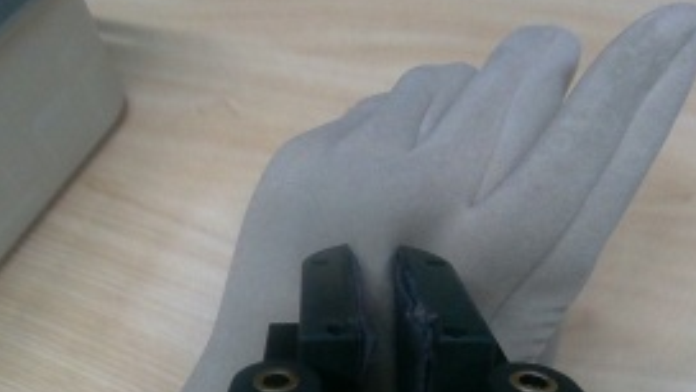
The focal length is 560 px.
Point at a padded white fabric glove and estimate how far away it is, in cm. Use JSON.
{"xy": [477, 167], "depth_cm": 13.3}
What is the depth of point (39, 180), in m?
0.232
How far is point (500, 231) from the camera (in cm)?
12.5
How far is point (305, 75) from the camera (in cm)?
27.2
